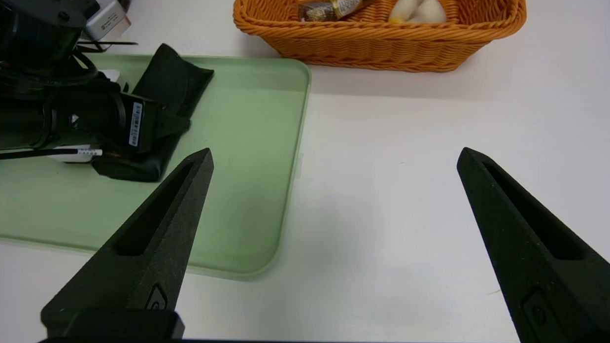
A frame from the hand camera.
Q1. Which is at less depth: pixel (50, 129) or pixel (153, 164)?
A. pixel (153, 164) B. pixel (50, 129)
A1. B

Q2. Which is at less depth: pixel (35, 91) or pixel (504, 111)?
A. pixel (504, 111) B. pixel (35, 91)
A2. B

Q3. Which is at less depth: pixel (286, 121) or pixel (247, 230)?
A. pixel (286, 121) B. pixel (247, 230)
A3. B

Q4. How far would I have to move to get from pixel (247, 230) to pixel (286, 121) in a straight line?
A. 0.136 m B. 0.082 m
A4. A

